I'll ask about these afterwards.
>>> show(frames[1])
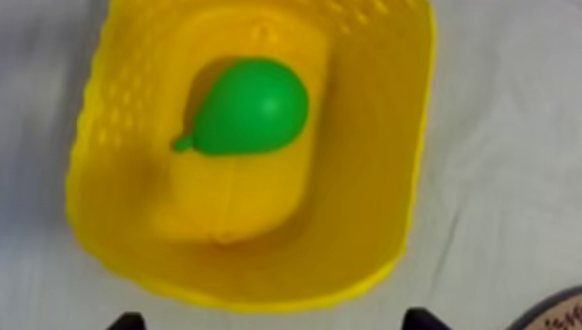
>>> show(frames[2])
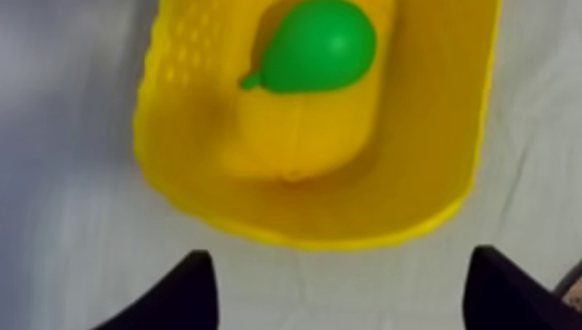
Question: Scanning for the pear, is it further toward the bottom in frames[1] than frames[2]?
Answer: yes

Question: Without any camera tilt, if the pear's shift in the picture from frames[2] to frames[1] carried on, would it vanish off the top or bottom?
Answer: bottom

